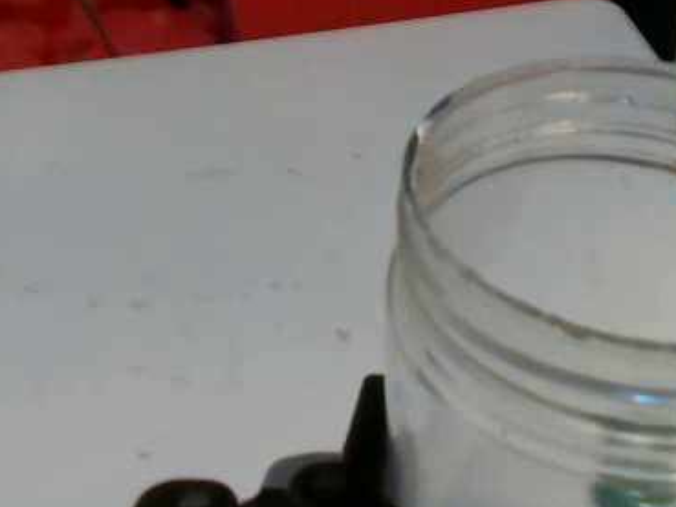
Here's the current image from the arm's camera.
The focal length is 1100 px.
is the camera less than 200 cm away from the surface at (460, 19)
yep
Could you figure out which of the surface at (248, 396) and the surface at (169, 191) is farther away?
the surface at (169, 191)
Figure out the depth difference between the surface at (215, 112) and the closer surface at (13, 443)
21.2 cm
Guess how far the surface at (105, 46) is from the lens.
95.0 cm
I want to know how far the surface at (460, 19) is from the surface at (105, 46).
32.9 cm
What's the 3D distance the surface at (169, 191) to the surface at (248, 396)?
18.2 cm
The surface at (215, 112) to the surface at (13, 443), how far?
28.5 cm
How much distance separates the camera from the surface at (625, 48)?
73.0 cm
